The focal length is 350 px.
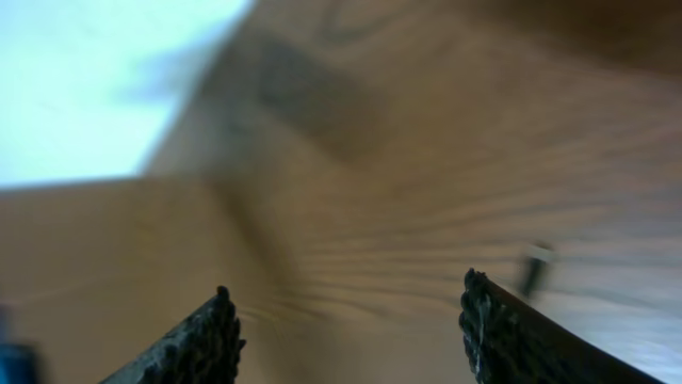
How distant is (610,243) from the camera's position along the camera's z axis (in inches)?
6.84

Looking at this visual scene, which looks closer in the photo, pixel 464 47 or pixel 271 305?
pixel 464 47

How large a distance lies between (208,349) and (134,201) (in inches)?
33.77

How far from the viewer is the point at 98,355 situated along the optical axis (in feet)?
2.307

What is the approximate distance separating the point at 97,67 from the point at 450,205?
426mm

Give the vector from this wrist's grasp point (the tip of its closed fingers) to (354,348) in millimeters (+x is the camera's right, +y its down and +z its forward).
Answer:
(16, 115, 233)

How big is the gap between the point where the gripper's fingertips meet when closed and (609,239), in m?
0.159

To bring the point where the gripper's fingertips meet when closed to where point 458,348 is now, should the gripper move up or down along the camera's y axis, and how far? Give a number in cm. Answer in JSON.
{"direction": "down", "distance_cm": 7.7}

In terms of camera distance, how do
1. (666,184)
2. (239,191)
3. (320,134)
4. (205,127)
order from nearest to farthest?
(666,184), (320,134), (239,191), (205,127)

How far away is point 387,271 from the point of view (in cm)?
28.7

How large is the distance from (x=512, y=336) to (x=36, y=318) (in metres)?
0.879

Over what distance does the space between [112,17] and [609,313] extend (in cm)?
46.0

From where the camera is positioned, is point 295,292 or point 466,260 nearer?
point 466,260

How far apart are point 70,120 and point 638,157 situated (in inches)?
25.09

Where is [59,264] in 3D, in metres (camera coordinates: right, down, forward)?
(-0.568, 0.150, 0.697)

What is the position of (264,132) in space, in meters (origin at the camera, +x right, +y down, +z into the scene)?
(-0.083, -0.066, 0.396)

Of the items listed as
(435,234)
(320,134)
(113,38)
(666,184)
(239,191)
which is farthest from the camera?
(239,191)

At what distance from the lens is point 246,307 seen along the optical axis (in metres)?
0.484

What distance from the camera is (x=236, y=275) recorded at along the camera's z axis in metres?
0.498

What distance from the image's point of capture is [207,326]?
2.99 inches

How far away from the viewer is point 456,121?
0.742 ft

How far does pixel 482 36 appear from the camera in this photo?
0.208 metres

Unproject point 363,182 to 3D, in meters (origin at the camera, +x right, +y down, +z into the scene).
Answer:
(0.022, -0.006, 0.293)

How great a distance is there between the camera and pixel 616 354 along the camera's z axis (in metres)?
0.177

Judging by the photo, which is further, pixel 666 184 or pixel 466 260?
pixel 466 260

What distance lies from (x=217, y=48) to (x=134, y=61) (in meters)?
0.098

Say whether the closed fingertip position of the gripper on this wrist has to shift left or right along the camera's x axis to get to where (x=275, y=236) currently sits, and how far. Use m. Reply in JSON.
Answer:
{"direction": "left", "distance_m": 0.073}
